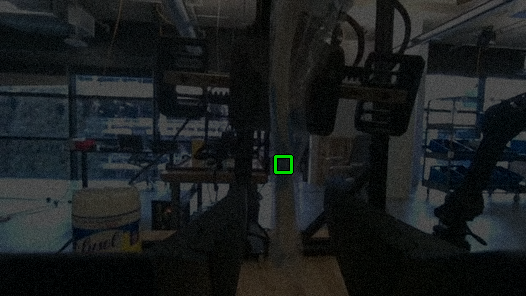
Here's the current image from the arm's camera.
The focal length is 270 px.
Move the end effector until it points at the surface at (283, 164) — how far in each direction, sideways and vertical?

I'd say 0.2 centimeters to the left and 1.0 centimeters up.

